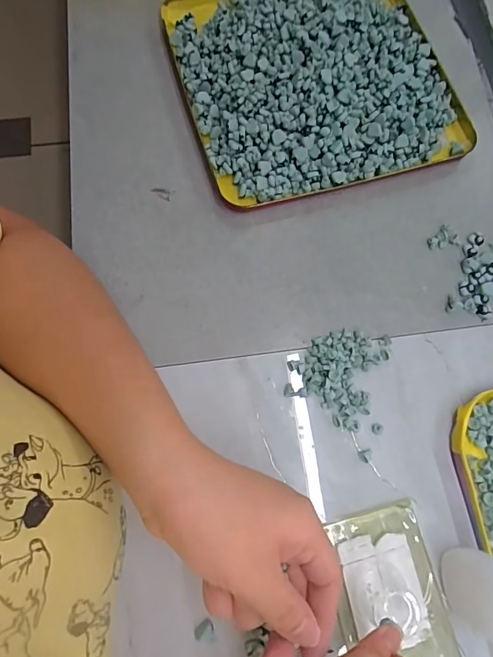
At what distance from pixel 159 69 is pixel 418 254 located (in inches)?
11.57

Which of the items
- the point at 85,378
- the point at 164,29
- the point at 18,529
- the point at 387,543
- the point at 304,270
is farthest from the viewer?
the point at 164,29

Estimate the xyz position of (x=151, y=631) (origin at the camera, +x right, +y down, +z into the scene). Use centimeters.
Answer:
(-6.0, 19.2, 27.9)

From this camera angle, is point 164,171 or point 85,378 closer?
point 85,378

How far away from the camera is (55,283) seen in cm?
26.9

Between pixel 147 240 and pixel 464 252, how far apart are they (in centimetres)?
26.5

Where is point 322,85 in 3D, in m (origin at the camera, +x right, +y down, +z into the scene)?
(0.065, -0.209, 0.355)

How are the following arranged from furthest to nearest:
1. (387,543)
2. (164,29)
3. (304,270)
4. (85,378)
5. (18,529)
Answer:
(164,29) > (304,270) > (387,543) > (85,378) > (18,529)

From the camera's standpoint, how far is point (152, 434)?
0.708ft

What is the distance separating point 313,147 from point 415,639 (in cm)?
36.4

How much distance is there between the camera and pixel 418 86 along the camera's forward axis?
37.5cm

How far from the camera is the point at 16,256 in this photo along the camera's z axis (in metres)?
0.276

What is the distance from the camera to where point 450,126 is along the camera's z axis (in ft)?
1.232

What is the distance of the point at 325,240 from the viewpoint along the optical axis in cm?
35.3

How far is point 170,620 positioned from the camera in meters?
0.282

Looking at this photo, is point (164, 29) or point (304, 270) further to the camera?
point (164, 29)

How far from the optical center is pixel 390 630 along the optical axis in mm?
235

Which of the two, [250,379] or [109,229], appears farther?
[109,229]

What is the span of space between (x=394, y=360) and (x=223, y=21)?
341mm

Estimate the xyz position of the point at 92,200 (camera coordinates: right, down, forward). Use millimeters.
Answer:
(-134, -112, 371)

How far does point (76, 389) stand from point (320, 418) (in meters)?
0.172

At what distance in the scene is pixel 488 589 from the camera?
0.816ft

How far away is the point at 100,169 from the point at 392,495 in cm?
36.2
